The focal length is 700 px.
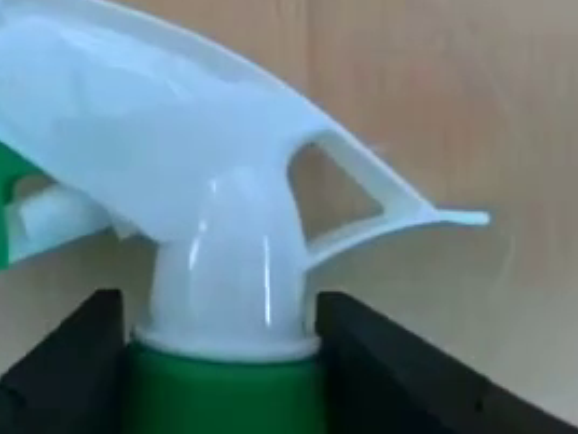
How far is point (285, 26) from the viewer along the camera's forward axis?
0.106 meters

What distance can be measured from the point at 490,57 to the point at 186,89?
0.048m

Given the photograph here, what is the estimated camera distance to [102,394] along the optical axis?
0.076 m

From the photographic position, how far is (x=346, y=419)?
0.094m

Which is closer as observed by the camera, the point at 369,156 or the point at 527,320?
the point at 369,156

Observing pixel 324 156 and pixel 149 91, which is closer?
pixel 149 91

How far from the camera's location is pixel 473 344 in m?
0.126

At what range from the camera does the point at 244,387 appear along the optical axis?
0.284 feet

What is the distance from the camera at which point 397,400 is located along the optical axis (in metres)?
0.079

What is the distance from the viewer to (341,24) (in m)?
0.107

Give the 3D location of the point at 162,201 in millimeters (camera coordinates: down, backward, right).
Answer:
(-2, -92, -17)

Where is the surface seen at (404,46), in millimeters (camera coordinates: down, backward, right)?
(-25, -109, 17)

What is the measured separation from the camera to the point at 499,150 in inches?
4.54

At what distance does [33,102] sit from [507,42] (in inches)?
2.74

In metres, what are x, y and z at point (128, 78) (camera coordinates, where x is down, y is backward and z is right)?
(-0.018, -0.090, -0.021)

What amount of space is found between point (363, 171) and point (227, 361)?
3.6 centimetres

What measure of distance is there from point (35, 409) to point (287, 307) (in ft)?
0.122

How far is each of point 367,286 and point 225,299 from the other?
37 mm

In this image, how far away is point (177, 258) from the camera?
0.298ft
